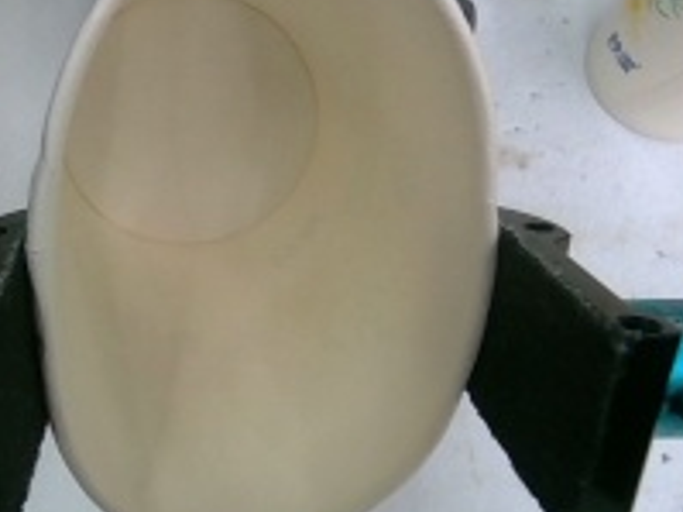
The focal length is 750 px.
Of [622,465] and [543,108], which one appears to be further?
[543,108]

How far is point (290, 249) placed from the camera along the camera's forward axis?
0.453 feet

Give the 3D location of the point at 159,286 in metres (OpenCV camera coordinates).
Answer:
(-0.032, 0.005, 0.130)

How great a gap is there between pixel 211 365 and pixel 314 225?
0.033 meters

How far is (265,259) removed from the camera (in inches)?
5.48

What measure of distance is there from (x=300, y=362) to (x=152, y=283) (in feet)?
0.102

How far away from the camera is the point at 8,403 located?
0.075 meters

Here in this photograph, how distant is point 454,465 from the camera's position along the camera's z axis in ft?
0.710

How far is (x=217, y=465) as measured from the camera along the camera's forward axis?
0.100 meters

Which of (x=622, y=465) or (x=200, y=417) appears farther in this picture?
(x=200, y=417)

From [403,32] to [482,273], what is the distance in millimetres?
33

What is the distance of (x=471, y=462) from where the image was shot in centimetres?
21.8

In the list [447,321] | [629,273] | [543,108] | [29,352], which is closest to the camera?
[29,352]

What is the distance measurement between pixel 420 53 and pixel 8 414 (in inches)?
2.64

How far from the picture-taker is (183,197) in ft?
0.449

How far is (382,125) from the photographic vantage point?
113 millimetres

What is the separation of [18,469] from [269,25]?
0.252 feet

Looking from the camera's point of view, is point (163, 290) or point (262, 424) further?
point (163, 290)

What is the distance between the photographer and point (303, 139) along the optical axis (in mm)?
134

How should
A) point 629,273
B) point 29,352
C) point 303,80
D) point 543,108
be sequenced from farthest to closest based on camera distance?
point 543,108 > point 629,273 > point 303,80 > point 29,352

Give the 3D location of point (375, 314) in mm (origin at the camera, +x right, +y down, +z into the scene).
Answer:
(5, 9, 116)

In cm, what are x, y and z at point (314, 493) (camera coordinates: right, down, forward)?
(-0.4, 3.2, 10.1)

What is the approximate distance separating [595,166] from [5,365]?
9.07 inches
